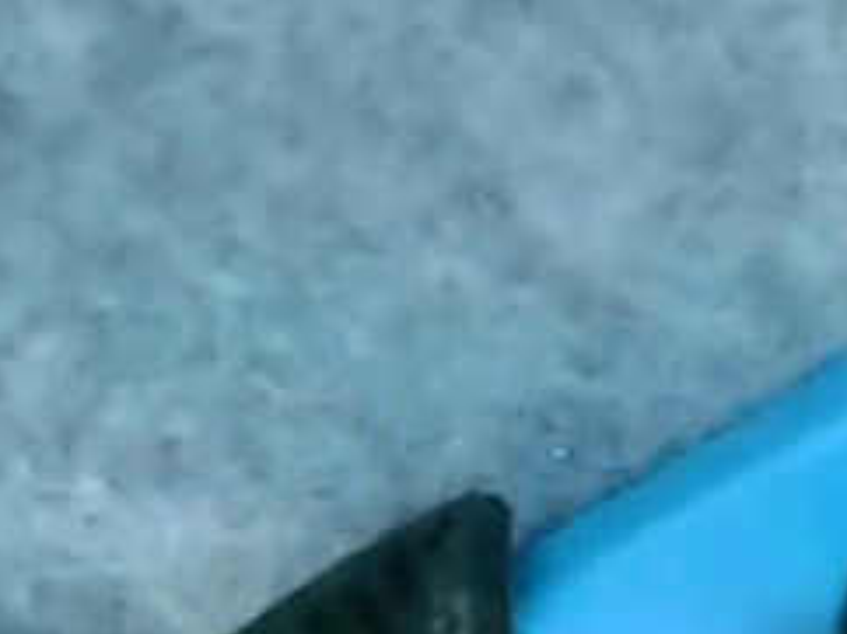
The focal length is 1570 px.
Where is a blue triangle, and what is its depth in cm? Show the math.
Pixel: (715, 586)
Edges: (534, 538), (841, 626)
Size in the image = √((841 − 534)² + (626 − 538)²) = 319 px
Actual size ≈ 2.3 cm
Depth = focal length × actual size ÷ size in the image = 1570 × 2.3 ÷ 319 = 11.3 cm
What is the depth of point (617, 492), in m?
0.12
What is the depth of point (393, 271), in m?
0.11
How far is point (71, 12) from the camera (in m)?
0.10
